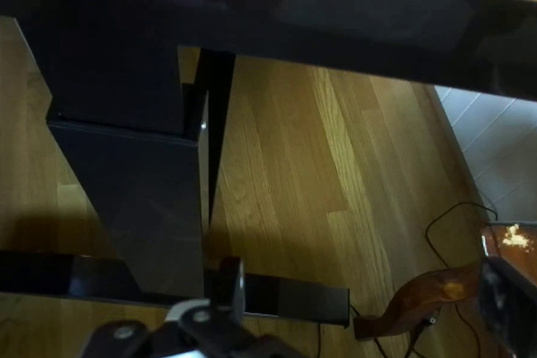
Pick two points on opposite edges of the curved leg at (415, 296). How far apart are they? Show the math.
Physical span ≈ 6.0 cm
Edges: (408, 281), (426, 317)
Span in the image = √((426 − 408)² + (317 − 281)²) = 40 px
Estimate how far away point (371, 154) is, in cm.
109.8
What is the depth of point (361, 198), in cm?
104.1
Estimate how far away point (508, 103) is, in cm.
94.6
